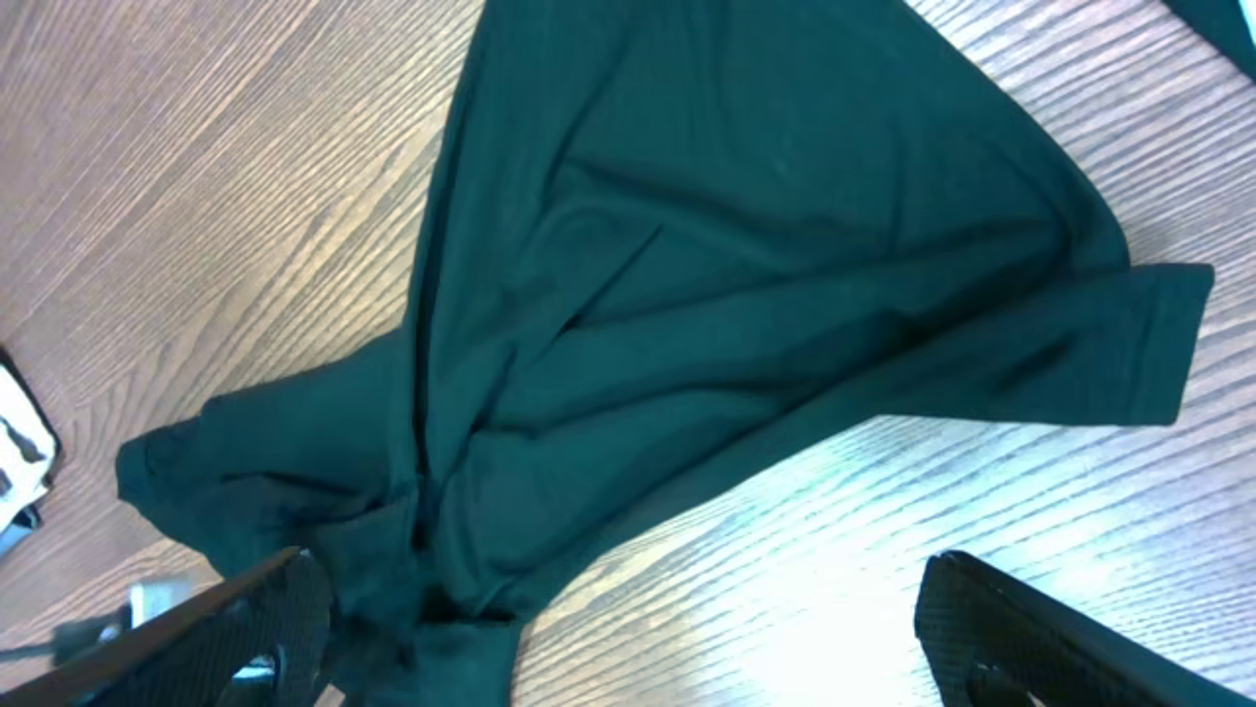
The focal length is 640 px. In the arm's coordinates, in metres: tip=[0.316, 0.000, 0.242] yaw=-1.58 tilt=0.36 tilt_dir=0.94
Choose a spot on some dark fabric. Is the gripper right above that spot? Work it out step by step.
Dark fabric: pixel (770, 242)
Where the gripper would land: (767, 317)
Offset right in the picture ≈ -0.001 m
Offset up in the picture ≈ 0.037 m
Picture right, in the arm's axes = (cos(yaw), sin(yaw)) = (cos(-1.58), sin(-1.58)) = (-0.009, -1.000)
Picture up, in the arm's axes = (-sin(yaw), cos(yaw)) = (1.000, -0.009)
Move = offset right × picture right + offset up × picture up = -0.001 × (-0.009, -1.000) + 0.037 × (1.000, -0.009) = (0.037, 0.001) m
Goal = tip + move = (0.316, 0.000) + (0.037, 0.001) = (0.353, 0.001) m
Length of the move = √(0.037² + 0.001²) = 0.037 m
Lined up (within 0.02 m)? 0.037 ≥ 0.02, so no
